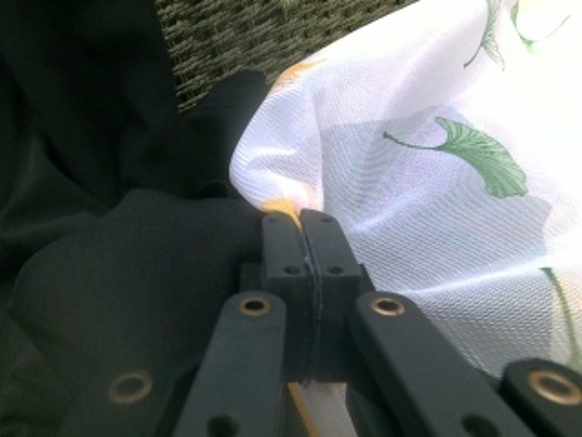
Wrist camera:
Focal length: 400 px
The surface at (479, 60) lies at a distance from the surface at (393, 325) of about 17.9 cm.
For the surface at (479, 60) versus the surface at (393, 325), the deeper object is the surface at (479, 60).
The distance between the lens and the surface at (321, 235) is 9.7 cm.
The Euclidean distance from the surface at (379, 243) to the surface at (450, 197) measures 3.8 cm.
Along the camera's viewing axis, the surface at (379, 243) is 17.2 cm out.
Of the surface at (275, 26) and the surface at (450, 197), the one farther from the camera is the surface at (275, 26).
